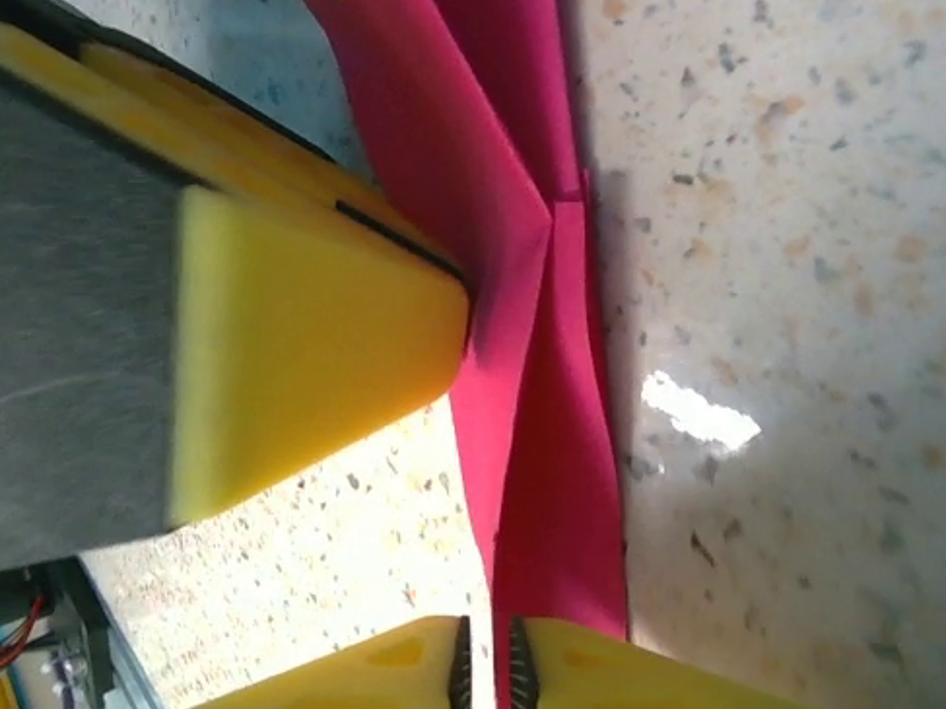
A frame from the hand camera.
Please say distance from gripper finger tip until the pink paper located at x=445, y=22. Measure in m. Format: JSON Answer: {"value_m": 0.080}
